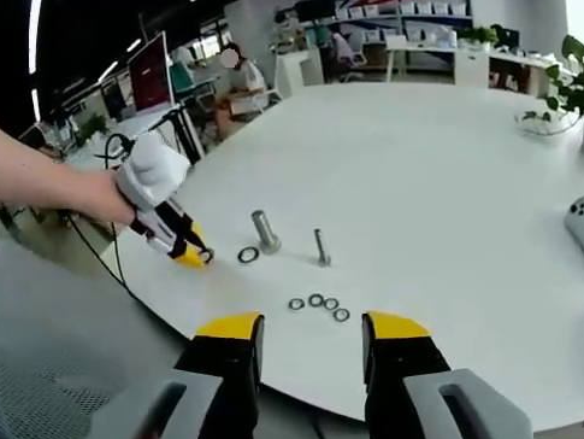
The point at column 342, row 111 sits 0.782 m from the camera.
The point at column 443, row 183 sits 0.398 m from the camera.
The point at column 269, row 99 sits 2.438 m from the camera.
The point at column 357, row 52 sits 4.007 m from the camera.
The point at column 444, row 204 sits 0.361 m from the camera.
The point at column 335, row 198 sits 0.444 m from the camera.
